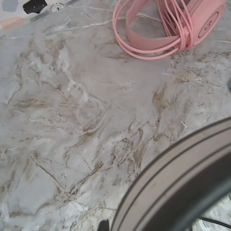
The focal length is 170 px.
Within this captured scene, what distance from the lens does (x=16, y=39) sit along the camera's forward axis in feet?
1.431

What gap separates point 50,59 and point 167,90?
273 mm

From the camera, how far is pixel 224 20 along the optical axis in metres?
0.455

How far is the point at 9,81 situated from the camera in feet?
1.290

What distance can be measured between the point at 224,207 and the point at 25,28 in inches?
22.10

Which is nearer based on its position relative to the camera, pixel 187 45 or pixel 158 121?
pixel 158 121

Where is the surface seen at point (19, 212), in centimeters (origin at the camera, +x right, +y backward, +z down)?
(-16.8, -29.7, 16.0)

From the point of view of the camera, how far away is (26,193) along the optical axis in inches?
12.15

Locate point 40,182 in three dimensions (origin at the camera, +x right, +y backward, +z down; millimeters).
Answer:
(-137, -315, 117)

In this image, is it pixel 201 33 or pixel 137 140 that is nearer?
pixel 137 140

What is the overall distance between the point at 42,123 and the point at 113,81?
0.169 meters

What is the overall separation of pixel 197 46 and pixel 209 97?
0.127 metres

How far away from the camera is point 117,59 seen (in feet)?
1.356

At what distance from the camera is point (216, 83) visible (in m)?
0.390

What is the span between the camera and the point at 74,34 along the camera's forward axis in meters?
0.441

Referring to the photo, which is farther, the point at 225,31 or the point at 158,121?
the point at 225,31

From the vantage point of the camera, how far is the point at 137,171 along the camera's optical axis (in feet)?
1.053
